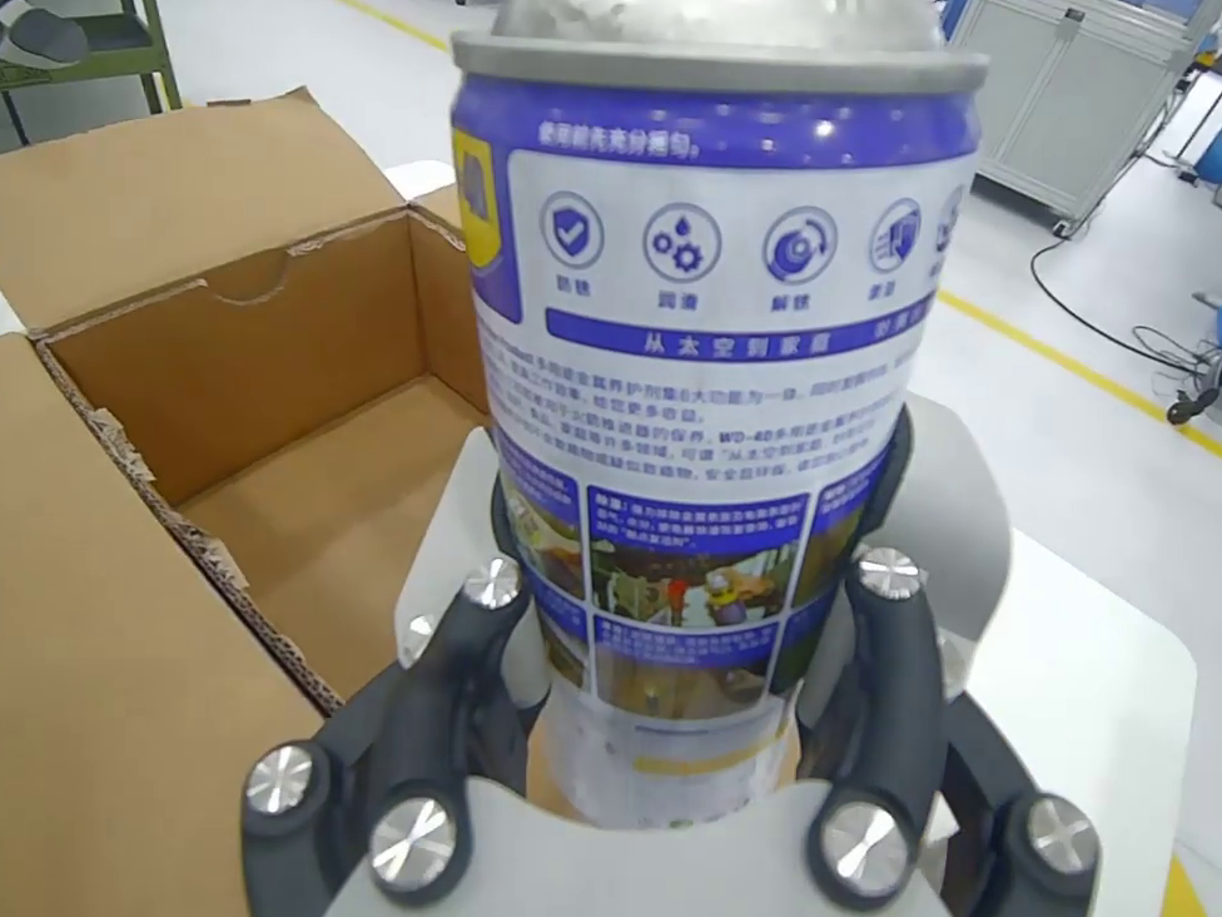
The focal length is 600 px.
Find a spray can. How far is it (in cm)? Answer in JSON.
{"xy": [716, 142], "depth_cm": 5.2}
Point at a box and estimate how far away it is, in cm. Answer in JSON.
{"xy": [160, 514], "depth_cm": 23.6}
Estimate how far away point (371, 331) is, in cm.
44.8
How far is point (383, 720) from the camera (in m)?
0.073
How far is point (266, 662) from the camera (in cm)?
20.3
